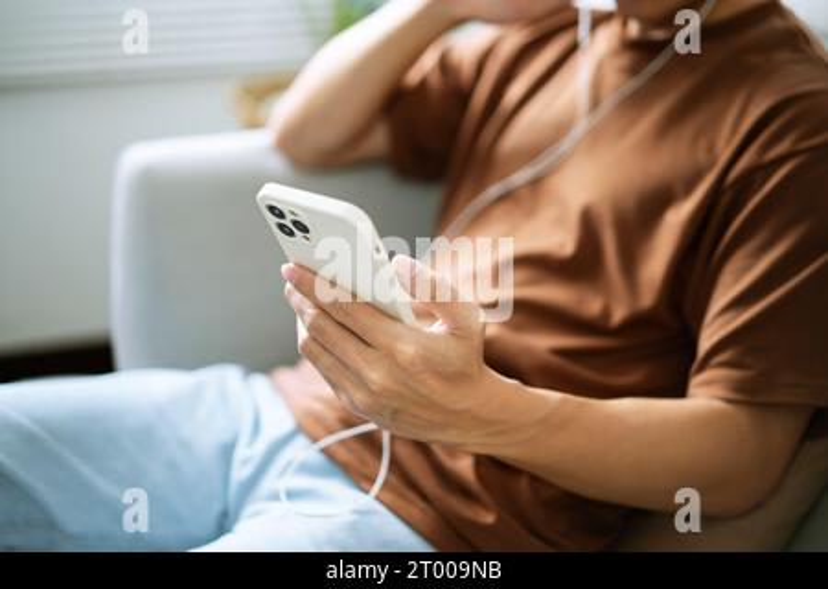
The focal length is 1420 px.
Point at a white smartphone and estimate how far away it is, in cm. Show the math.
Position in the image: (335, 245)
Edge pixels: (262, 186), (414, 321)
Span in pixels = √((414 - 262)² + (321 - 186)²) = 203 px
True span ≈ 13.0 cm
Distance = focal length × true span / span in pixels = 1420 × 13.0 / 203 = 90.9 cm
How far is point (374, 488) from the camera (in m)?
1.10
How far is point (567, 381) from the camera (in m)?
1.12
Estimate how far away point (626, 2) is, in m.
1.13
